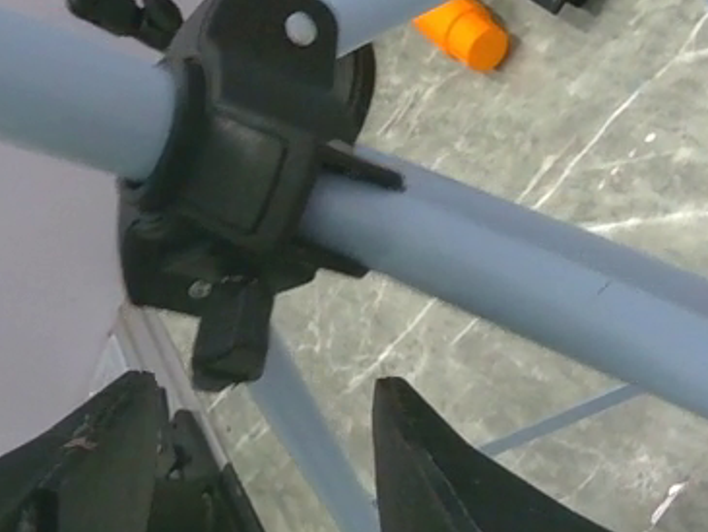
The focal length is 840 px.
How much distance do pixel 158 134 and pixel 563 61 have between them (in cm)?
33.9

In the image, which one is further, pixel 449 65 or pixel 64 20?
pixel 64 20

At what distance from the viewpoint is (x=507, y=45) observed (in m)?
0.457

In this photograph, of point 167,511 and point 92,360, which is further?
point 92,360

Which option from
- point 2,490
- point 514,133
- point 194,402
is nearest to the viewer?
point 2,490

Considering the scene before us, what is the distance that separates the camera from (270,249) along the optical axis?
0.389 ft

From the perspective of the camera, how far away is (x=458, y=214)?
12.5 cm

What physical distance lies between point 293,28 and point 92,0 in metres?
0.396

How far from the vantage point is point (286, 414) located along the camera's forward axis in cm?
20.7

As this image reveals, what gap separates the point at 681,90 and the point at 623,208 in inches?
2.15

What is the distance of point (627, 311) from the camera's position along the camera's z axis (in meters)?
0.120

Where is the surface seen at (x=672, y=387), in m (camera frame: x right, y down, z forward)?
(0.044, 0.017, 0.120)

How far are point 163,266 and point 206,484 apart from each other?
480 millimetres

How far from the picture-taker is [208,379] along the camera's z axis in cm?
13.8

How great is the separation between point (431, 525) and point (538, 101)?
0.378 metres

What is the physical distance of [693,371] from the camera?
0.119m

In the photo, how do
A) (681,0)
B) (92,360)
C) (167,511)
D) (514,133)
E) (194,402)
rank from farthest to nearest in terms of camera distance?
(92,360), (194,402), (167,511), (514,133), (681,0)

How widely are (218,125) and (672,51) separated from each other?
1.013 feet

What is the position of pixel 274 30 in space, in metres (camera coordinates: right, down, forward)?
(-0.014, -0.040, 0.142)

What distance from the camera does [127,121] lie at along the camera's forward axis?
12.3cm

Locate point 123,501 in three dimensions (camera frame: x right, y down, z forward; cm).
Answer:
(-3.2, 3.2, 11.2)

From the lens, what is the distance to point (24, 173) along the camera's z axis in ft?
2.310

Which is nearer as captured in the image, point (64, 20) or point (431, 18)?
point (431, 18)
